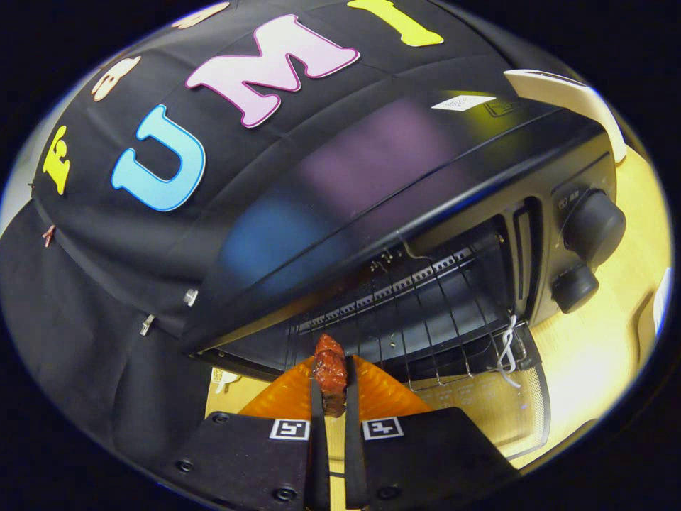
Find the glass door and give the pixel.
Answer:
(495, 404)

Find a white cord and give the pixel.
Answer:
(506, 355)

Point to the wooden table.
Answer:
[587, 348]

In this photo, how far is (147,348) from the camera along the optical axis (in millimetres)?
603

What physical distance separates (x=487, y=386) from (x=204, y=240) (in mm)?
740

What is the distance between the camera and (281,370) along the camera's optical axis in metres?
0.22

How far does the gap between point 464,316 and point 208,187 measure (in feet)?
2.08

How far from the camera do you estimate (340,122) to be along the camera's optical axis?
1.490ft

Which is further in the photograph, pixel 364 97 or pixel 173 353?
pixel 173 353

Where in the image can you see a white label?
(463, 102)

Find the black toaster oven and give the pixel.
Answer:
[367,191]

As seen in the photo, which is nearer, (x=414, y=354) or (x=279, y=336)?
(x=414, y=354)

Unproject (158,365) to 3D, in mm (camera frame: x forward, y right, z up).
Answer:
(596, -711, -485)

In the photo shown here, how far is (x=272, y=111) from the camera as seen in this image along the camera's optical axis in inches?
16.53

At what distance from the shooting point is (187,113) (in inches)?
14.55

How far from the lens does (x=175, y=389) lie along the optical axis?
0.58 m

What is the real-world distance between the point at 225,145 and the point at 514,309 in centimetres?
63.1

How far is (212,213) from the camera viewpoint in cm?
57.1

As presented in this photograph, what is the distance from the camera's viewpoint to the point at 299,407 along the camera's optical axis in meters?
0.07

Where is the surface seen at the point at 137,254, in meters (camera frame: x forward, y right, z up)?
(0.568, -0.688, 0.015)

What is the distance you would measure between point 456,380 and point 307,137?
1.886 feet

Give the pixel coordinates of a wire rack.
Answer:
(410, 319)

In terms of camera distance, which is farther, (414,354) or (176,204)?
(176,204)
